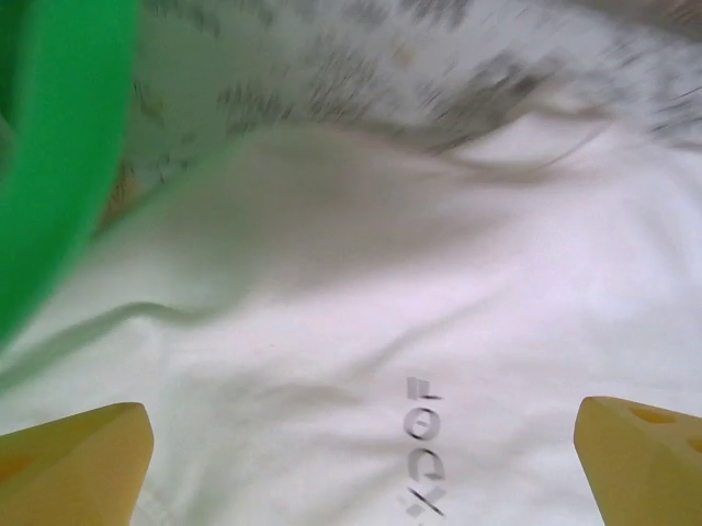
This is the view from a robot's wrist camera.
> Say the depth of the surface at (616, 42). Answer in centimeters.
25.0
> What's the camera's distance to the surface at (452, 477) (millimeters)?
187
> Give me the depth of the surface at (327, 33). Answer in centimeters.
19.9
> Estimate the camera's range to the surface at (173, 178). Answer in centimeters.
17.2
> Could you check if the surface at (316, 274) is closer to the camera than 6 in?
No
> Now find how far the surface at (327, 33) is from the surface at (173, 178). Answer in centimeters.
9.9
